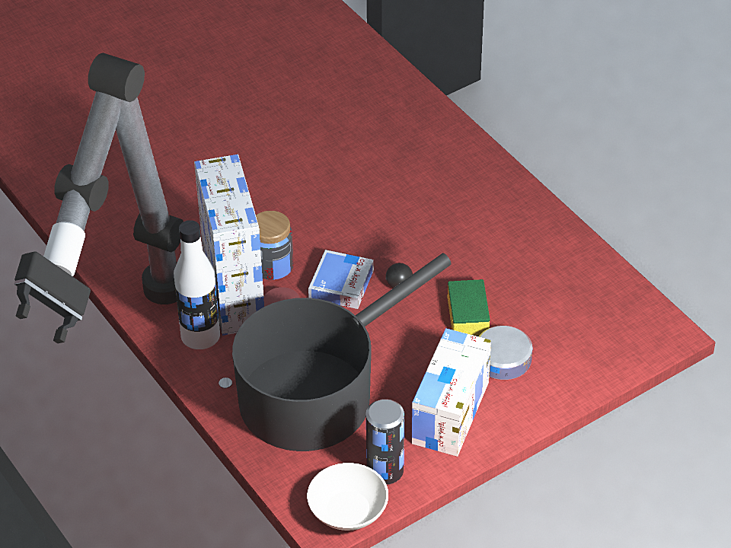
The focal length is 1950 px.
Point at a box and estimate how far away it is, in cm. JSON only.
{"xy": [341, 278], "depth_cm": 302.3}
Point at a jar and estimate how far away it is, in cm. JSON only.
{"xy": [275, 244], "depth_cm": 300.0}
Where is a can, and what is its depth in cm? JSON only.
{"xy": [508, 352], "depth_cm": 290.2}
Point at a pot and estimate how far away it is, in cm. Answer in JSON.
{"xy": [311, 367], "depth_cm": 292.6}
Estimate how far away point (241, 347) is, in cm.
285.3
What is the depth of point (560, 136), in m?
4.49
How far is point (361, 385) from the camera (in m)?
2.79
